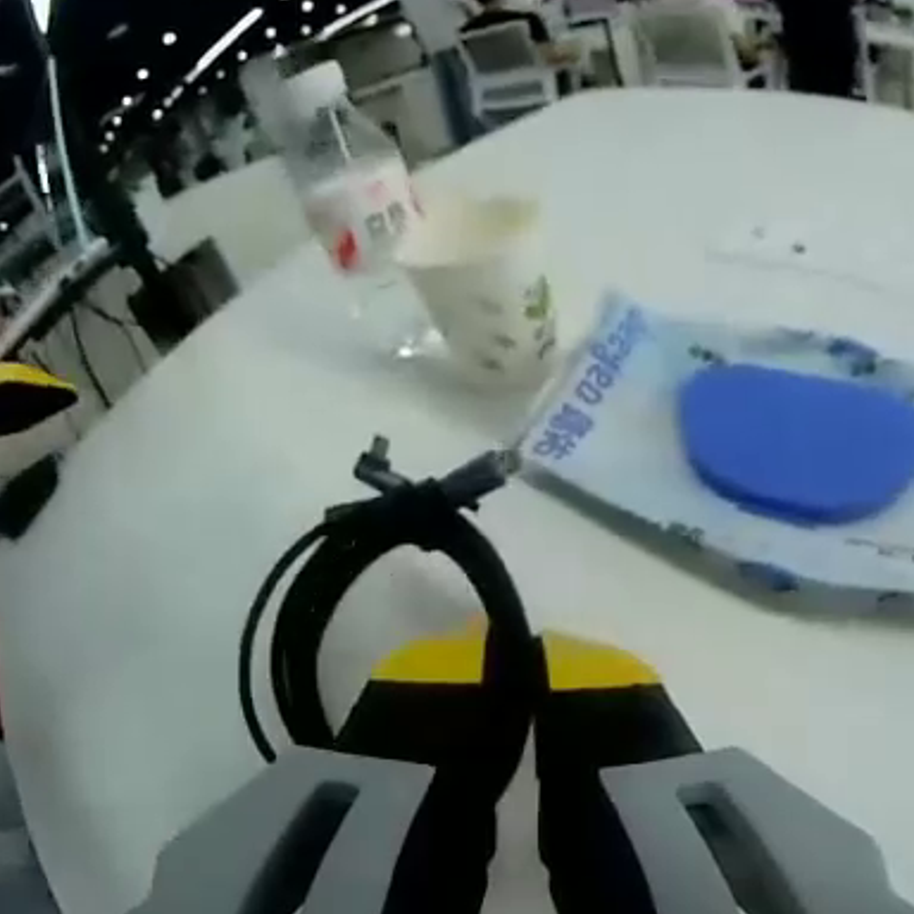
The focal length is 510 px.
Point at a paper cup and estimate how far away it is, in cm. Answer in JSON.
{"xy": [501, 291], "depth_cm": 21.0}
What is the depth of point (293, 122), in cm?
21.2
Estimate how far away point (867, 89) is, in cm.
165.5
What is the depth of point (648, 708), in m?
0.073
